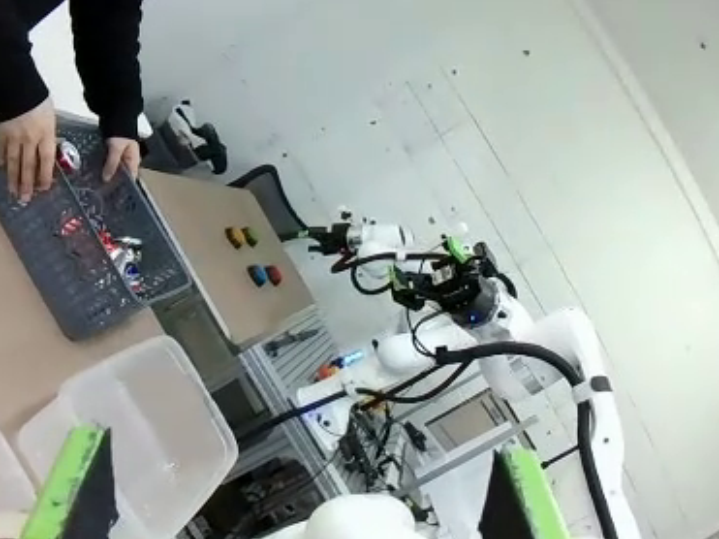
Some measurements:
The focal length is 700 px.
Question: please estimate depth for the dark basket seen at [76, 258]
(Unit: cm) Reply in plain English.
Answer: Roughly 88 cm from the viewpoint.

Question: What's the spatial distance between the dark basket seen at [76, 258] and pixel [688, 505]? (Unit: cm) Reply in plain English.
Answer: Just about 327 cm.

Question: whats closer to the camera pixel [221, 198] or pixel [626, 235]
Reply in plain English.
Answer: Pixel [221, 198], by the look of it.

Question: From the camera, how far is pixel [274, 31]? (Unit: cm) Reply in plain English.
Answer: It's about 320 cm away.

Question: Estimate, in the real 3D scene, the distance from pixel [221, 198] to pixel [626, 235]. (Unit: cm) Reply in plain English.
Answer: 184 cm or so.

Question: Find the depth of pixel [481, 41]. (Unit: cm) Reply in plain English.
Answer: Maybe 310 cm.

